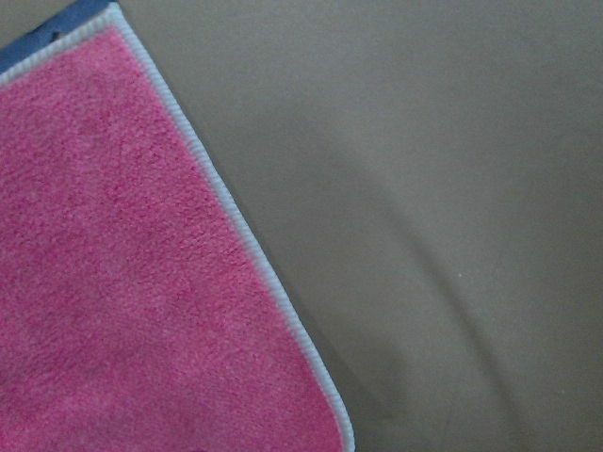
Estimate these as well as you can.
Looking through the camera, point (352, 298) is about 19 centimeters away.
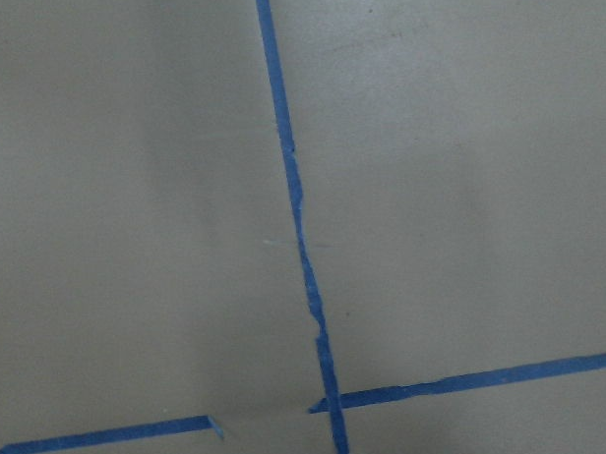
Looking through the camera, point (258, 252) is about 33 centimeters away.
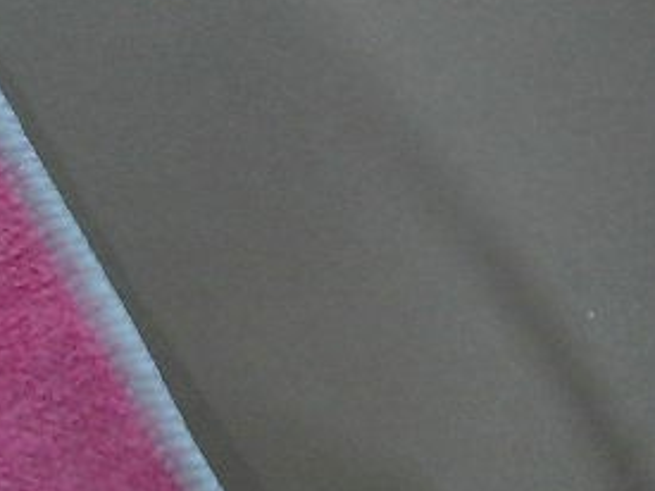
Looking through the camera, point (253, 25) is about 19 centimeters away.
